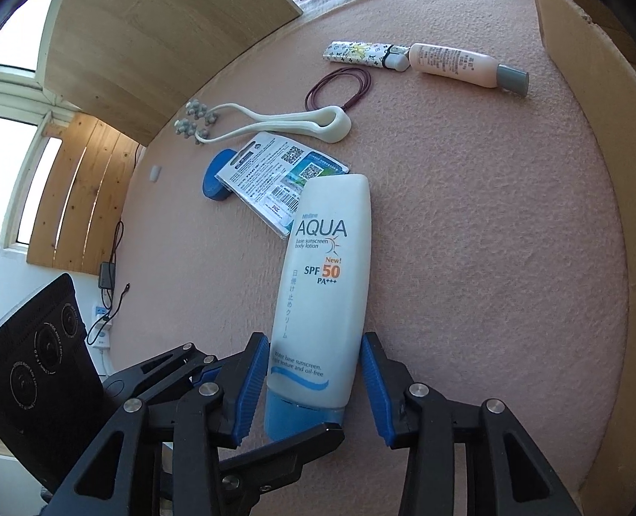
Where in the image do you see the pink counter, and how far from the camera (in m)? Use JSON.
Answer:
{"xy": [483, 240], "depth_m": 0.101}

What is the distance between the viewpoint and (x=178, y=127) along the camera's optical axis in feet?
0.84

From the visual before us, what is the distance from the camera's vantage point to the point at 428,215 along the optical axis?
0.12 metres

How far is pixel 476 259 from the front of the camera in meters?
0.10

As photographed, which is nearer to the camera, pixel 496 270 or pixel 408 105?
pixel 496 270

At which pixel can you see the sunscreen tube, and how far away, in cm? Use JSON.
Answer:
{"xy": [326, 291], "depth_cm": 11.6}

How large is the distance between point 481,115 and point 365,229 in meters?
0.09

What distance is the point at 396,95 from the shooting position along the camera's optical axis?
0.14 metres

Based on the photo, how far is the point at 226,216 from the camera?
0.727 feet

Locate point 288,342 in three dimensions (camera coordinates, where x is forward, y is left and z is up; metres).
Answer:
(0.116, 0.014, -0.039)

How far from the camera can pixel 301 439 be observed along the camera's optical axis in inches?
3.25

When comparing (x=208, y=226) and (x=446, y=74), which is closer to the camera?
(x=446, y=74)

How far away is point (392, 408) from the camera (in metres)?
0.07

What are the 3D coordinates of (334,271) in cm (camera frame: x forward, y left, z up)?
(11.8, -0.7, -0.6)

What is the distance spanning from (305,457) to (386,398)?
46 millimetres

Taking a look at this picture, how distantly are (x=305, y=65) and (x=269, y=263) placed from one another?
0.628 feet

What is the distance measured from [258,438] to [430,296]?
15.2 cm

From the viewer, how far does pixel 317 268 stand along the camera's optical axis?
121mm

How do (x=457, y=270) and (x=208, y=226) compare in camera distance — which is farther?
(x=208, y=226)
